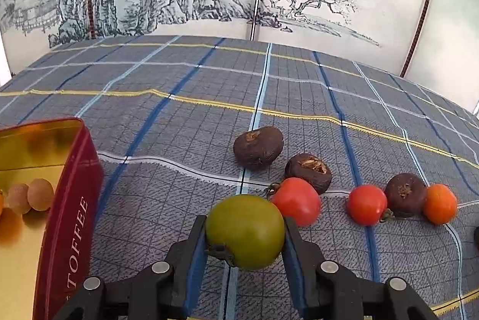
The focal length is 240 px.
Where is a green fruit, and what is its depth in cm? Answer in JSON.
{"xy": [243, 227], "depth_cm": 9.5}
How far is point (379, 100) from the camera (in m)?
0.35
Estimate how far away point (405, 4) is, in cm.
44.9
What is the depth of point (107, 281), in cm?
11.2
